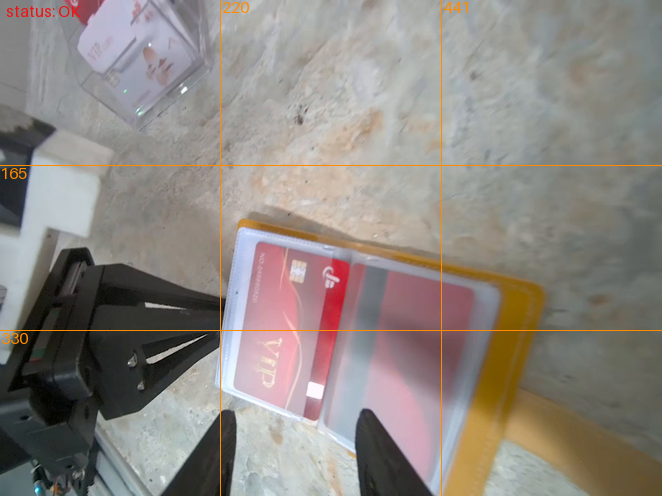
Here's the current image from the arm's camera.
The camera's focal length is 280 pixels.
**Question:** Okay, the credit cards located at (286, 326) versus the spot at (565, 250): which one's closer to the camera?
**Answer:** The spot at (565, 250)

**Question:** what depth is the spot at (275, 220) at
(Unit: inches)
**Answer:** 7.0 in

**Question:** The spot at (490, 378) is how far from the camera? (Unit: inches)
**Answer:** 4.9 in

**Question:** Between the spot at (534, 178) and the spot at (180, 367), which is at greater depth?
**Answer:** The spot at (180, 367)

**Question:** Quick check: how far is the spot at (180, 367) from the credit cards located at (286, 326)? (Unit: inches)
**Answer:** 2.8 in

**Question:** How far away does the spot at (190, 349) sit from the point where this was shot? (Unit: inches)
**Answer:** 6.2 in

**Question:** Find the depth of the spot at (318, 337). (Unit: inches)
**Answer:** 5.8 in

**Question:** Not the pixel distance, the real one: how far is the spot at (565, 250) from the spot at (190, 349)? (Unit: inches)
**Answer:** 7.4 in

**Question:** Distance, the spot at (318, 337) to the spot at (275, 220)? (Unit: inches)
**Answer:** 3.0 in

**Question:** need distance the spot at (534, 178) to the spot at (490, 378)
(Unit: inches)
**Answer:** 3.1 in

